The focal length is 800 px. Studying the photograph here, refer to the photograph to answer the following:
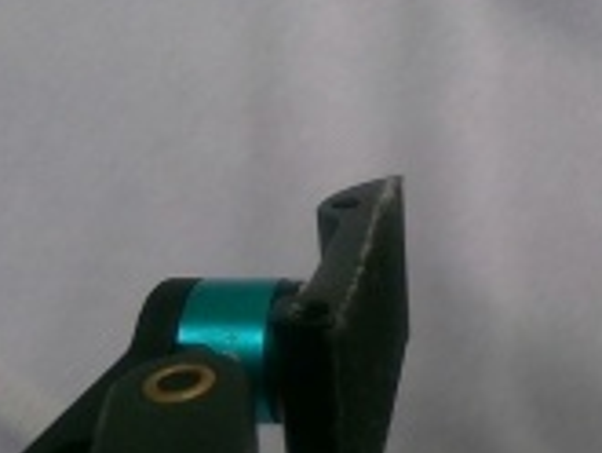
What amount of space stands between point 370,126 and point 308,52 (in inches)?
1.04

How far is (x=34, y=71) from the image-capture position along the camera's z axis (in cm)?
19.4

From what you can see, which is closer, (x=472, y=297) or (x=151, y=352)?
(x=151, y=352)

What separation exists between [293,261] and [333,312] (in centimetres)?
8.1

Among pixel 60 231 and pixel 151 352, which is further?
pixel 60 231

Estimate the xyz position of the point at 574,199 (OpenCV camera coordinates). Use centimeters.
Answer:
(5.4, -0.5, 15.1)

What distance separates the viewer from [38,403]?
0.149 m

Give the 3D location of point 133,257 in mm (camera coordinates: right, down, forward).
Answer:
(-30, 6, 162)

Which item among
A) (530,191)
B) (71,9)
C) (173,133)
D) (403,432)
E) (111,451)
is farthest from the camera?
(71,9)

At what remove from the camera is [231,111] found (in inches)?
7.01

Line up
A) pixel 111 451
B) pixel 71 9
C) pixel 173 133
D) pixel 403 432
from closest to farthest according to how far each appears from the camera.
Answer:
pixel 111 451 → pixel 403 432 → pixel 173 133 → pixel 71 9

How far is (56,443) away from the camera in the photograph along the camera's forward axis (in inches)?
2.84

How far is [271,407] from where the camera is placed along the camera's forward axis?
0.253ft

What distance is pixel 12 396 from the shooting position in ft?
0.495

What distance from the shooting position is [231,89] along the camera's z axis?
0.182 meters

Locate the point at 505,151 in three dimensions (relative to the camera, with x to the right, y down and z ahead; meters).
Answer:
(0.042, -0.016, 0.160)

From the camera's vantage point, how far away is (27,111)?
18.7 cm

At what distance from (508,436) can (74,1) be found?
0.477 feet

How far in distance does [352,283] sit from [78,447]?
27 millimetres

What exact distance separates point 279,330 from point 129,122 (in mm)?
116

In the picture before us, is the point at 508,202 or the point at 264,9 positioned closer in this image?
the point at 508,202

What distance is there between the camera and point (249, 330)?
80 mm

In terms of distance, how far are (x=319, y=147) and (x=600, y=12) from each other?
0.075 metres
